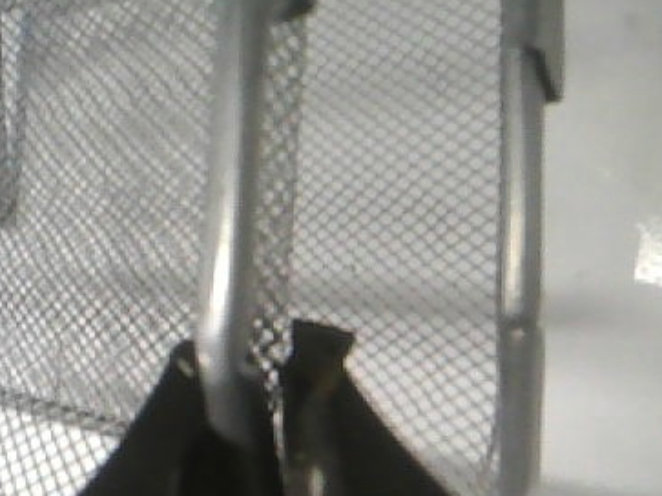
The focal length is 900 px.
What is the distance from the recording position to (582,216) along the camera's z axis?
214 millimetres

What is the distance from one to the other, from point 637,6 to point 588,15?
0.037ft

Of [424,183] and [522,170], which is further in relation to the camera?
[424,183]

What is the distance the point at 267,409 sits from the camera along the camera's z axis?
9.5cm

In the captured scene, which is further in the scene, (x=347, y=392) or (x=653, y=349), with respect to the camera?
(x=653, y=349)

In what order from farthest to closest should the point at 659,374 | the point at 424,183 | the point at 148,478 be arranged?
the point at 424,183 > the point at 659,374 > the point at 148,478

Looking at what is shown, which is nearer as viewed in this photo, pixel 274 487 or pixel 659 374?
pixel 274 487

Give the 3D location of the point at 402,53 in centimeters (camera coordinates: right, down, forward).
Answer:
(1.9, -5.2, 24.1)

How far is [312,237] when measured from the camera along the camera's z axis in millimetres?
258

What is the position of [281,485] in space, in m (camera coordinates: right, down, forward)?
(-0.005, 0.025, 0.097)

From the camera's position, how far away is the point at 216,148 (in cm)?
9.9

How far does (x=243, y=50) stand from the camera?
0.096 meters

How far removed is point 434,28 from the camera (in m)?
0.235

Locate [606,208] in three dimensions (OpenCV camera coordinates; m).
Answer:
(0.062, -0.009, 0.211)

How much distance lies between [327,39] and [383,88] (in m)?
0.026

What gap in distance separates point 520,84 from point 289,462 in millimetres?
75

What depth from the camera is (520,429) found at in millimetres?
155

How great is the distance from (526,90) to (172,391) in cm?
7.7

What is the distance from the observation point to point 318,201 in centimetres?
25.7

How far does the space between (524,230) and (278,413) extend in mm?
63

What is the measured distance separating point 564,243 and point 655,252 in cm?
2.0

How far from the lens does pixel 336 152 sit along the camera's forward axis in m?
0.254

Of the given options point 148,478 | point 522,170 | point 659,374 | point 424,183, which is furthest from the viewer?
point 424,183
